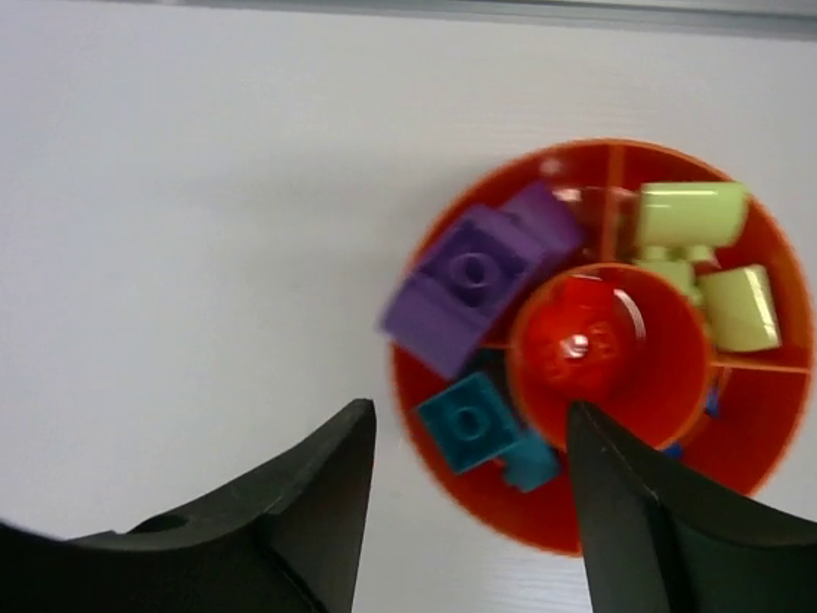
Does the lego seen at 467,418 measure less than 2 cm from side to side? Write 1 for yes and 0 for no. 0
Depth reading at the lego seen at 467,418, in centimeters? It's about 22.3 cm away.
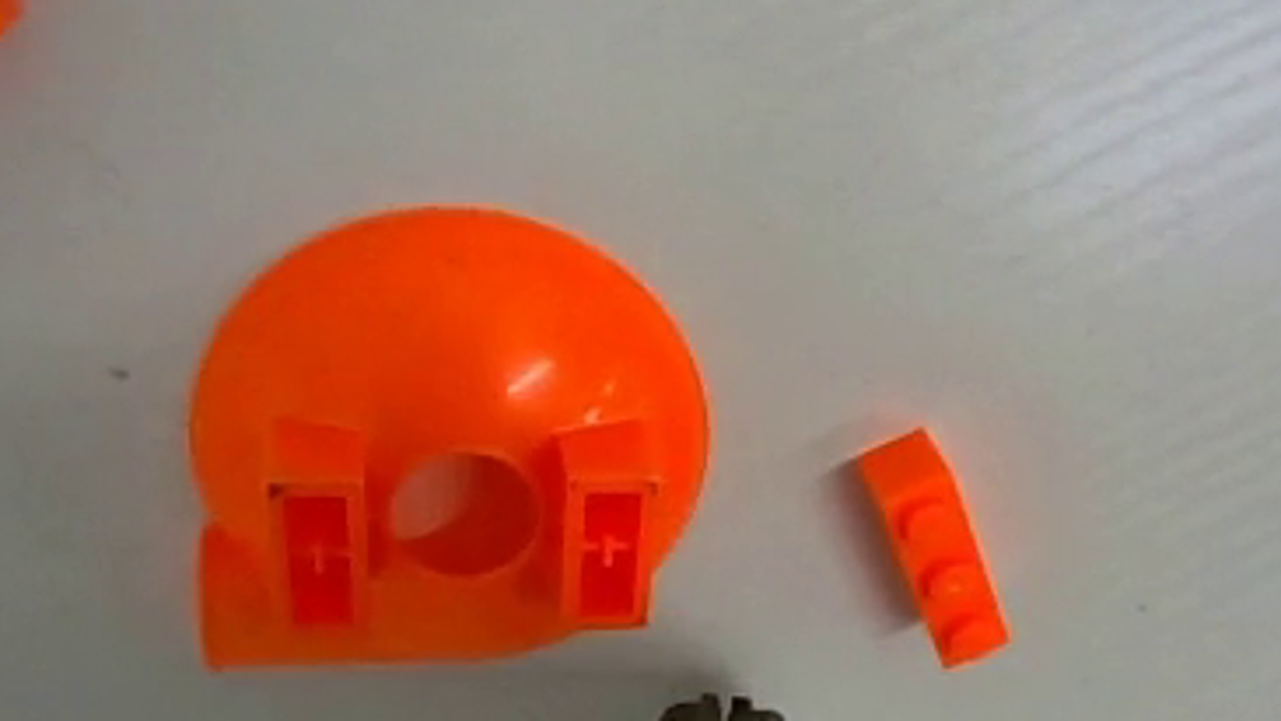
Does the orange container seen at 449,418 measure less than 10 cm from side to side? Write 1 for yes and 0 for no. 1
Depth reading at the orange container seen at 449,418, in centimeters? It's about 11.5 cm away.
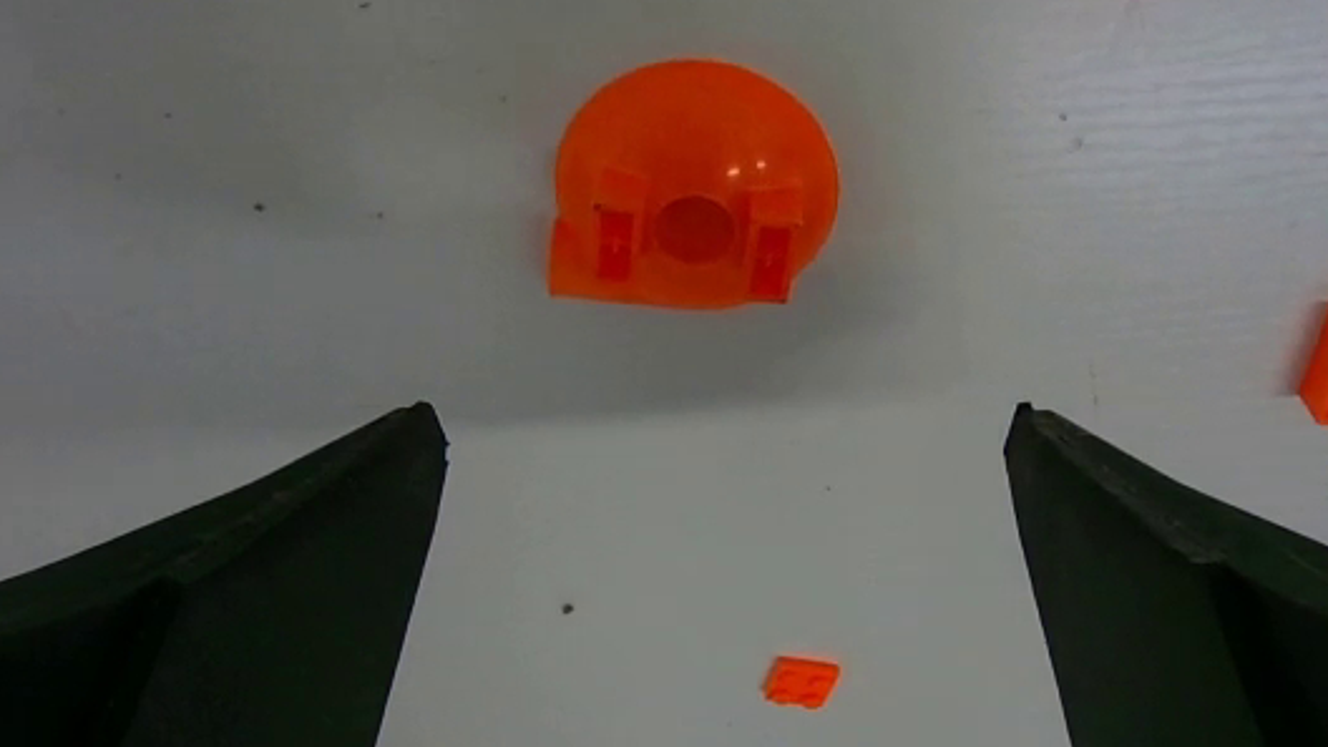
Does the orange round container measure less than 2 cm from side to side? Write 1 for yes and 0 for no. 0
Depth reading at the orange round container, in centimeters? It's about 15.0 cm away.
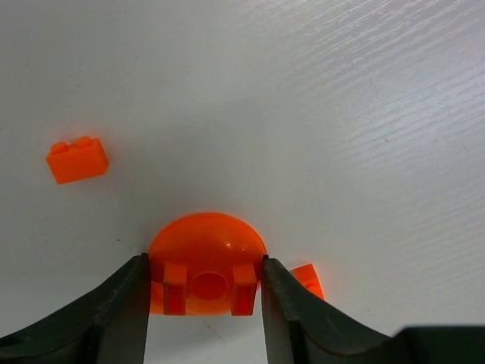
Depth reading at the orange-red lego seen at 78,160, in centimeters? It's about 12.2 cm away.
